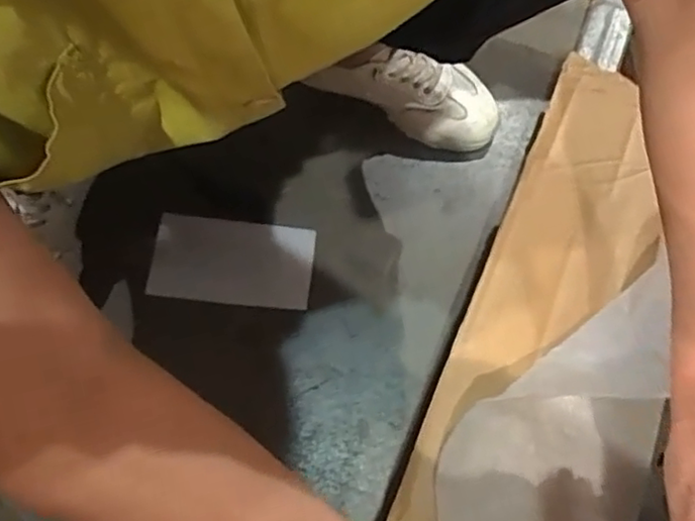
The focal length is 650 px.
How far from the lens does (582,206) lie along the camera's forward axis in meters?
0.486

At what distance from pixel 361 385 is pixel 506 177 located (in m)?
0.255

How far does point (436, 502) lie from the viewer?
0.399m

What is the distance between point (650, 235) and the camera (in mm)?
480

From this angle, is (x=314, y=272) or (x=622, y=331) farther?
(x=314, y=272)

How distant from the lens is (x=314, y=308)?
58.3cm

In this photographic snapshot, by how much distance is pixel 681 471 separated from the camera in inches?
10.41

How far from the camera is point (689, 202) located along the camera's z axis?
0.877 ft

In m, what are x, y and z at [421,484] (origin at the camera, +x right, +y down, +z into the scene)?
(0.047, 0.142, 0.409)

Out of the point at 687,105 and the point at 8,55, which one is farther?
the point at 687,105

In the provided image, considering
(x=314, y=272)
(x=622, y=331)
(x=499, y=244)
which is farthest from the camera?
(x=314, y=272)

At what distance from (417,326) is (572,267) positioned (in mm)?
161

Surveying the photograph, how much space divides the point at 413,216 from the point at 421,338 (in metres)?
0.122

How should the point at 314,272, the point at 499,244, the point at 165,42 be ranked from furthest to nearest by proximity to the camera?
1. the point at 314,272
2. the point at 499,244
3. the point at 165,42

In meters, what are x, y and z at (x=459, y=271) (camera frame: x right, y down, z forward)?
(0.104, 0.010, 0.603)

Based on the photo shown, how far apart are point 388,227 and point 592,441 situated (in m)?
0.274

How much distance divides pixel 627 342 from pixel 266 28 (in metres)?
0.287

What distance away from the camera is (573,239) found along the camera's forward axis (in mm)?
474

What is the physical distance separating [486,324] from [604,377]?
0.089 meters

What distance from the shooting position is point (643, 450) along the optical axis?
417 millimetres

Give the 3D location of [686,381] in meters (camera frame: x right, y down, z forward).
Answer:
(0.144, 0.051, 0.274)

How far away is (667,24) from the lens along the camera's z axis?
0.875 feet
